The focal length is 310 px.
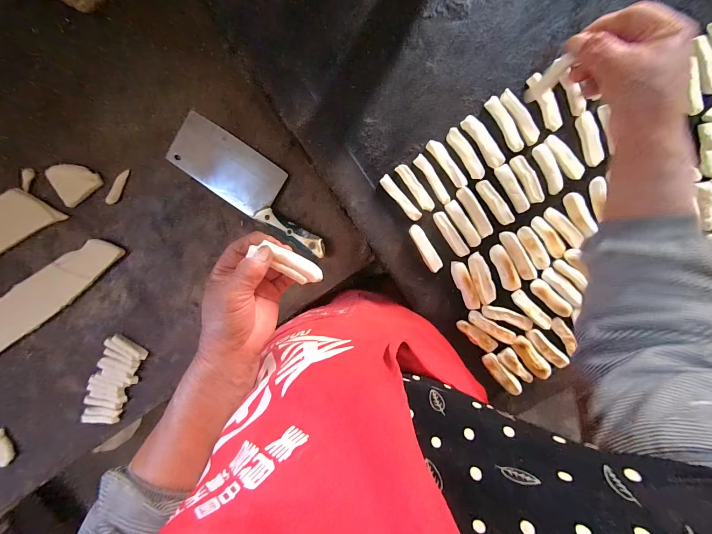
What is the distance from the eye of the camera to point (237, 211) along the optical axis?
20.42 inches

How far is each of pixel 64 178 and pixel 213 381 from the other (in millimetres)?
513

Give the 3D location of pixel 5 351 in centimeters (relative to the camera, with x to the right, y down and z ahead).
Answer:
(-69.1, 16.6, 60.7)

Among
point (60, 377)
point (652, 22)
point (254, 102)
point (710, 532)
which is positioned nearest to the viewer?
point (710, 532)

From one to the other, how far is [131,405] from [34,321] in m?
0.24

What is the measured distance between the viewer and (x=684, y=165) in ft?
0.81

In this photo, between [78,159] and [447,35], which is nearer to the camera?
[447,35]

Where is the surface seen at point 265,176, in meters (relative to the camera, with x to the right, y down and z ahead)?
(-0.146, -0.147, 0.499)

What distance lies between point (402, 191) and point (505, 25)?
0.24m

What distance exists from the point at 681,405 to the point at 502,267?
0.25 meters

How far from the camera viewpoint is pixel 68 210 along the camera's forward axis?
1.828 ft

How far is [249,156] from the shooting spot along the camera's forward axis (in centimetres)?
50.3

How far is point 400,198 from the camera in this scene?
430 millimetres

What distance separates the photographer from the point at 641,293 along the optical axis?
26.2 centimetres

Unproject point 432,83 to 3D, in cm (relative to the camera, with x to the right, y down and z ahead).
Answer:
(10.3, -24.5, 41.1)

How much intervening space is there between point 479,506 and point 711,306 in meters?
0.25

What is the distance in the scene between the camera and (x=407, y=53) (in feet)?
1.34

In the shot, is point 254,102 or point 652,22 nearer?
point 652,22

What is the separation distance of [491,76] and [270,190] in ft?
1.16

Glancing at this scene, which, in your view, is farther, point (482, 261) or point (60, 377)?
point (60, 377)

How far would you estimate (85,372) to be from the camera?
634mm

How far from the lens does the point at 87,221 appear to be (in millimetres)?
566

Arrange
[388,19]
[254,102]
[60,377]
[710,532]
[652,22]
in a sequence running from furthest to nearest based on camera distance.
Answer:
1. [60,377]
2. [254,102]
3. [388,19]
4. [652,22]
5. [710,532]
